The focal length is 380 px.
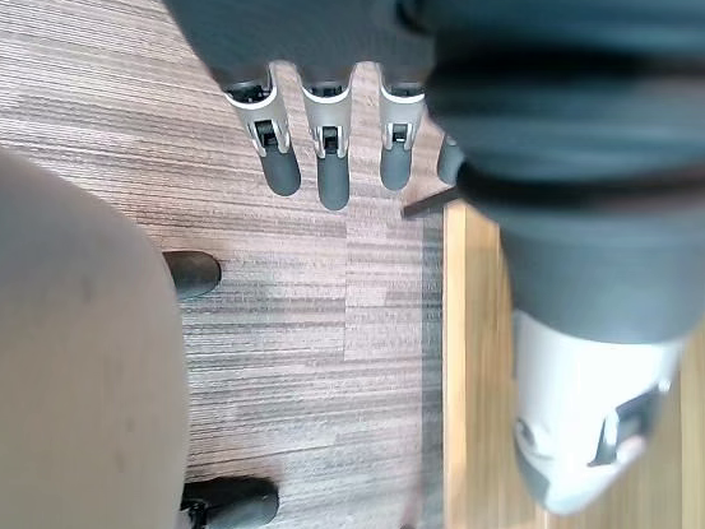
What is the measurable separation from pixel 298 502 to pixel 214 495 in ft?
0.424

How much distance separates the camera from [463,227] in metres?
0.564

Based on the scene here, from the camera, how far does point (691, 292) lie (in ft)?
0.218

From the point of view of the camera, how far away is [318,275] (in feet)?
1.937

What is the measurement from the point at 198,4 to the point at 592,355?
3.74 inches

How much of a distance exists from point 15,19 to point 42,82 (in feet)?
0.269

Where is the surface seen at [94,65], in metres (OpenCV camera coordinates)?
(-0.332, -0.257, 0.488)

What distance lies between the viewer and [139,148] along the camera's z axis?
504 mm

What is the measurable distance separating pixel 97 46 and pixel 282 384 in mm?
518

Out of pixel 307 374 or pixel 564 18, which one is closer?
pixel 564 18

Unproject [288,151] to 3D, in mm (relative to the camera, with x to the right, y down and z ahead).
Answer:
(-25, -45, 151)

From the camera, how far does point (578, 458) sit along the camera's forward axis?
0.307ft

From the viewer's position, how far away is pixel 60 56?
1.557 ft

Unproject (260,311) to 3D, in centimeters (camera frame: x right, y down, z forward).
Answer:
(-13.3, 6.9, 55.8)

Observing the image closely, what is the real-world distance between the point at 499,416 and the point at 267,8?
58.1cm

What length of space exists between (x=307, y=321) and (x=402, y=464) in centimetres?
28.7

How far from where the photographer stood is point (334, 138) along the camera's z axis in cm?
14.6

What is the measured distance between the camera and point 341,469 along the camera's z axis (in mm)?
595

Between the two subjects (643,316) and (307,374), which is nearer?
(643,316)

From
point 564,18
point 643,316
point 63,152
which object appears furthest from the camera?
point 63,152

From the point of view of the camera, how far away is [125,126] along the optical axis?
498mm

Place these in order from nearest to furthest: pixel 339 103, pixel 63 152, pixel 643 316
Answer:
pixel 643 316 → pixel 339 103 → pixel 63 152
